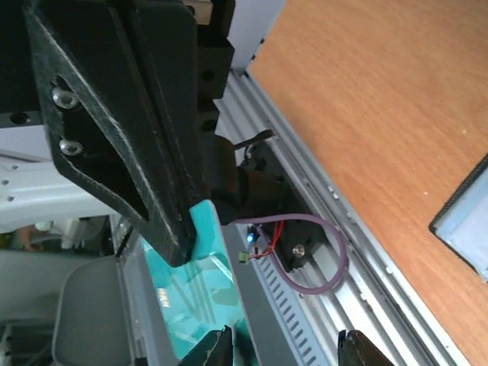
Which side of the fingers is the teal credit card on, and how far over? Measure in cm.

left 2.7

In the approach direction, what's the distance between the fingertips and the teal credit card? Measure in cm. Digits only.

1.9

